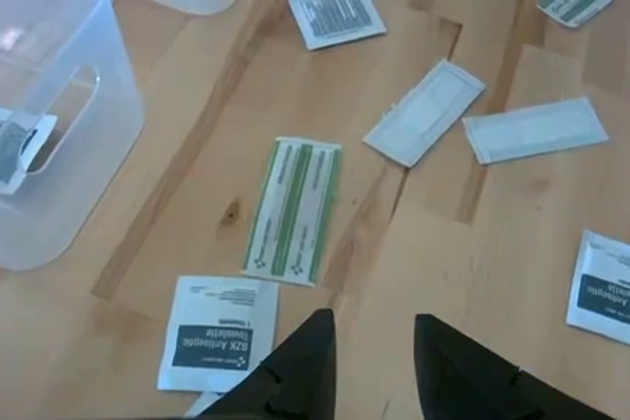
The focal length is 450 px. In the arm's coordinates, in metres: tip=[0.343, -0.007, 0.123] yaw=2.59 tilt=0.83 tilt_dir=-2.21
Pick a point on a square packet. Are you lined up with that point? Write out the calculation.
Square packet: pixel (218, 333)
Going straight down, the gripper lands at: (339, 405)
Gap right in the image ≈ -0.060 m
Gap up in the image ≈ 0.032 m
Image right, in the arm's axes = (cos(yaw), sin(yaw)) = (cos(2.59), sin(2.59)) = (-0.852, 0.524)
Image up, in the arm's axes = (-sin(yaw), cos(yaw)) = (-0.524, -0.852)
Move = gap right × image right + gap up × image up = -0.060 × (-0.852, 0.524) + 0.032 × (-0.524, -0.852) = (0.034, -0.059) m
Goal = tip + move = (0.343, -0.007) + (0.034, -0.059) = (0.377, -0.066) m
Length of the move = √(0.034² + (-0.059)²) = 0.068 m
Lined up (within 0.02 m)? 0.068 ≥ 0.02, so no
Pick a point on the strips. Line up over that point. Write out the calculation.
Strips: pixel (296, 208)
Going straight down, the gripper lands at: (339, 405)
Gap right in the image ≈ -0.025 m
Gap up in the image ≈ 0.103 m
Image right, in the arm's axes = (cos(yaw), sin(yaw)) = (cos(2.59), sin(2.59)) = (-0.852, 0.524)
Image up, in the arm's axes = (-sin(yaw), cos(yaw)) = (-0.524, -0.852)
Move = gap right × image right + gap up × image up = -0.025 × (-0.852, 0.524) + 0.103 × (-0.524, -0.852) = (-0.033, -0.101) m
Goal = tip + move = (0.343, -0.007) + (-0.033, -0.101) = (0.310, -0.108) m
Length of the move = √((-0.033)² + (-0.101)²) = 0.106 m
Lined up already (within 0.02 m)? 0.106 ≥ 0.02, so no
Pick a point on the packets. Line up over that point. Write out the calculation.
Packets: pixel (616, 290)
Going straight down, the gripper lands at: (339, 405)
Gap right in the image ≈ 0.150 m
Gap up in the image ≈ 0.059 m
Image right, in the arm's axes = (cos(yaw), sin(yaw)) = (cos(2.59), sin(2.59)) = (-0.852, 0.524)
Image up, in the arm's axes = (-sin(yaw), cos(yaw)) = (-0.524, -0.852)
Move = gap right × image right + gap up × image up = 0.150 × (-0.852, 0.524) + 0.059 × (-0.524, -0.852) = (-0.159, 0.028) m
Goal = tip + move = (0.343, -0.007) + (-0.159, 0.028) = (0.184, 0.021) m
Length of the move = √((-0.159)² + 0.028²) = 0.161 m
Lined up already (within 0.02 m)? 0.161 ≥ 0.02, so no
